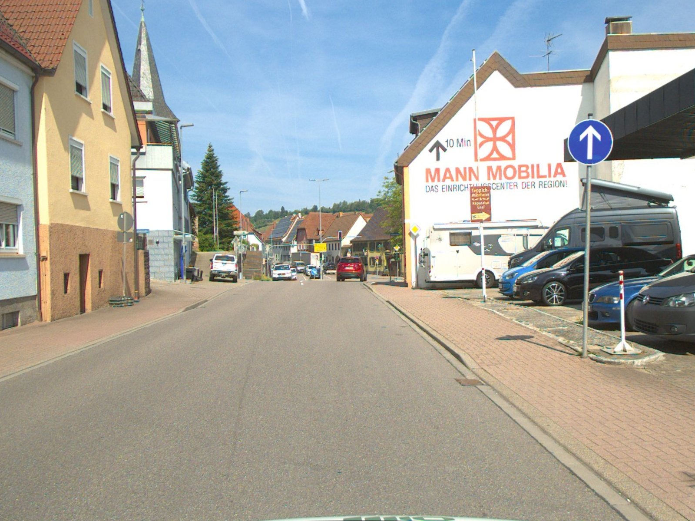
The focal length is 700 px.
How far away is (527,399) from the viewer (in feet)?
25.2

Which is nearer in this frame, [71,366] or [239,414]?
[239,414]

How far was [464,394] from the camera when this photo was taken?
826 centimetres

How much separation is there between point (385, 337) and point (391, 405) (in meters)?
6.23

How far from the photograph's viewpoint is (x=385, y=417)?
275 inches

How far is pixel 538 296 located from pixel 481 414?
12.2 meters

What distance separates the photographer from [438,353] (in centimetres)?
1163

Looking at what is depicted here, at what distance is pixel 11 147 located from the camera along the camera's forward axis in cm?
1650

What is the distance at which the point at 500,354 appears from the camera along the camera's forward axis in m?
10.7

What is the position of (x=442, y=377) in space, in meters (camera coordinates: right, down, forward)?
(1.28, 1.50, 9.44)

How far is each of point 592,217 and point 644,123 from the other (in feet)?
34.1

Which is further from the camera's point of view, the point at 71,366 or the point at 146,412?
the point at 71,366

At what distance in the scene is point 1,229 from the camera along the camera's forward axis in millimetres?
16371

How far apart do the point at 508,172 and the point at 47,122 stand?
21.1 metres

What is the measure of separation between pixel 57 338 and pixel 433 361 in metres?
8.55

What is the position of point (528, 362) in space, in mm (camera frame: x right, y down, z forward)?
(2606, 1393, 10021)

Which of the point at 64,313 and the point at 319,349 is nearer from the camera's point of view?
the point at 319,349

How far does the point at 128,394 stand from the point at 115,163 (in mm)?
17220

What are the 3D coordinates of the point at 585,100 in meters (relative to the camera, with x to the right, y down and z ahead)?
(11.28, -7.22, 32.95)

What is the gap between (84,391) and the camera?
8.68 metres

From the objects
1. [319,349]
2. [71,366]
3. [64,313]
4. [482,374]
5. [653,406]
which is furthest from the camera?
[64,313]

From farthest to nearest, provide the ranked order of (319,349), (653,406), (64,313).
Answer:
(64,313) → (319,349) → (653,406)

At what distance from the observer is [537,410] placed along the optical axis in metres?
7.17
